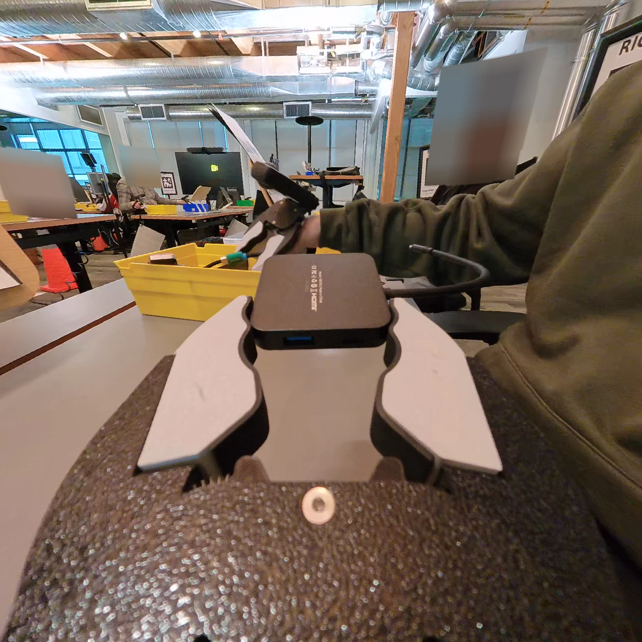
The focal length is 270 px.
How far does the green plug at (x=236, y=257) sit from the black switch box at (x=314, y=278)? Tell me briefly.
They're about 15.4 in apart.
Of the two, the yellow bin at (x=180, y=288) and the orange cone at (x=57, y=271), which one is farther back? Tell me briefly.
My answer is the orange cone.
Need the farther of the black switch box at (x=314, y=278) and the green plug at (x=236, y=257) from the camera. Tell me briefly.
The green plug is further away.
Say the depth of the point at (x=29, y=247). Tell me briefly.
Roughly 58.9 in.
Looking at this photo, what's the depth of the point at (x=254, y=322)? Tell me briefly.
I'd estimate 4.4 in.
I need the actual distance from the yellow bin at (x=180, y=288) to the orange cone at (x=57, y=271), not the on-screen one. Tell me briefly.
Straight line: 128.5 in.
